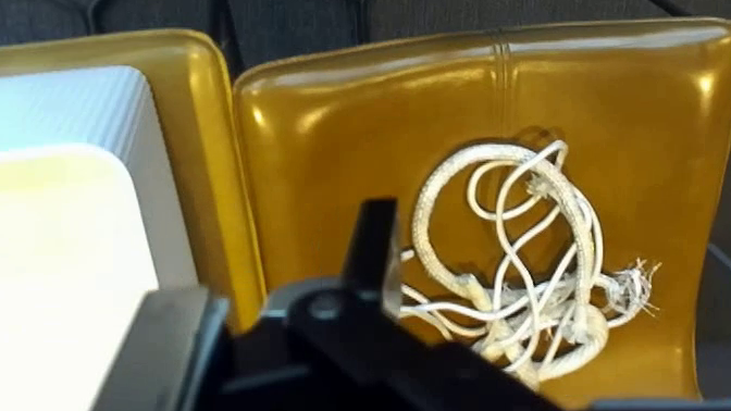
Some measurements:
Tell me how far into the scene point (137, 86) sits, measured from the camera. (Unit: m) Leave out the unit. 0.562
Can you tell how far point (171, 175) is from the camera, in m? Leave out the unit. 0.606
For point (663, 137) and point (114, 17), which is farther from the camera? point (114, 17)
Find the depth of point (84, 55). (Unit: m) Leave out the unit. 0.595
